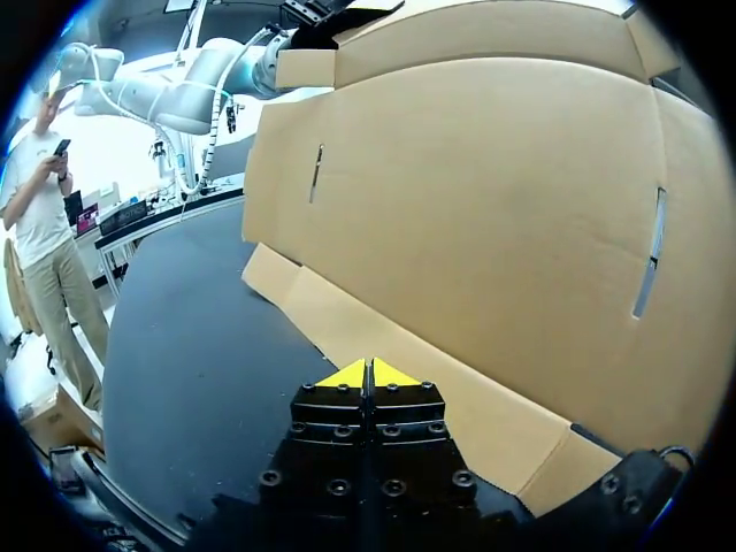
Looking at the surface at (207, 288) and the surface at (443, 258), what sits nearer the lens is the surface at (443, 258).
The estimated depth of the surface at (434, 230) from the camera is 127 millimeters.
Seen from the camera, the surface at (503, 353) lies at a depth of 106 millimeters.
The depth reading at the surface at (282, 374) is 116 millimeters.
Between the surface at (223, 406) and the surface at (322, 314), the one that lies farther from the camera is the surface at (322, 314).
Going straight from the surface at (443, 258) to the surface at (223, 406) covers 139 millimeters.
